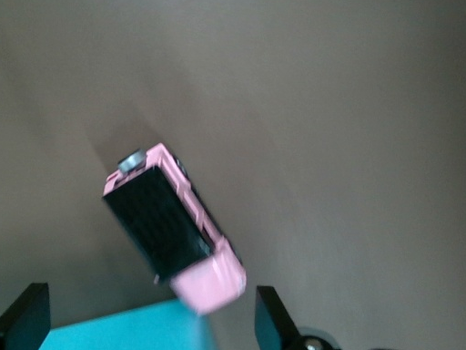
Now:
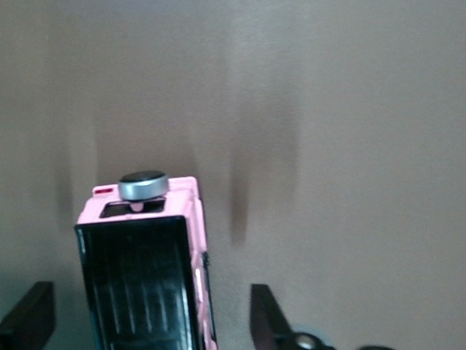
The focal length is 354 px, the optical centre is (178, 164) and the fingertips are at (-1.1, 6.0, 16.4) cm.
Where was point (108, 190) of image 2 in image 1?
[115, 175]
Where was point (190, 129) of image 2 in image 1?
[139, 107]
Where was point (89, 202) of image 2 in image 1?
[106, 185]
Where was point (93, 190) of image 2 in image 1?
[106, 179]
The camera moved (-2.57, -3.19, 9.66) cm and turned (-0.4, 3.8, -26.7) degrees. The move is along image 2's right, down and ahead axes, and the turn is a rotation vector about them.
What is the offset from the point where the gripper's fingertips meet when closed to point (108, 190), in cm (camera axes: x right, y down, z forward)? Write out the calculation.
Same point in image 1: (115, 175)
Lens distortion: small
Corrected for the turn = (115, 175) rotated by (0.4, -3.8, 26.7) degrees = (94, 137)
Parallax in y = 137 − 190 = -53 px
Pixels from centre = 137 − 164 = -27 px
Depth = (focal length × move down − pixels from centre × move ahead) / parallax = (354 × (-3.19) − (-27) × 9.66) / (-53) = (-1129.26 − (-260.82)) / (-53) = -868.44 / (-53) = 16.4 cm
Right of the camera = (x − centre x) × depth / focal length = (108 − 178) × 16.4 / 354 = -3.2 cm
Down from the camera = (y − centre y) × depth / focal length = (190 − 164) × 16.4 / 354 = 1.2 cm
Offset = (right, down, depth) − fingertips = (-3.2, 1.2, 16.4) − (-1.1, 6.0, 16.4) = (-2.1, -4.8, 0.0) cm
Would closing now pinch that exact spot? no
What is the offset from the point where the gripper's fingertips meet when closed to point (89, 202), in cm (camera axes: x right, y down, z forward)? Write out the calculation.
Same point in image 1: (106, 185)
Lens distortion: small
Corrected for the turn = (106, 185) rotated by (0.4, -3.8, 26.7) degrees = (81, 142)
Parallax in y = 142 − 202 = -60 px
Pixels from centre = 142 − 164 = -22 px
Depth = (focal length × move down − pixels from centre × move ahead) / parallax = (354 × (-3.19) − (-22) × 9.66) / (-60) = (-1129.26 − (-212.52)) / (-60) = -916.74 / (-60) = 15.3 cm
Right of the camera = (x − centre x) × depth / focal length = (89 − 178) × 15.3 / 354 = -3.8 cm
Down from the camera = (y − centre y) × depth / focal length = (202 − 164) × 15.3 / 354 = 1.6 cm
Offset = (right, down, depth) − fingertips = (-3.8, 1.6, 15.3) − (-1.1, 6.0, 16.4) = (-2.7, -4.4, -1.1) cm
Would closing now pinch that exact spot? no
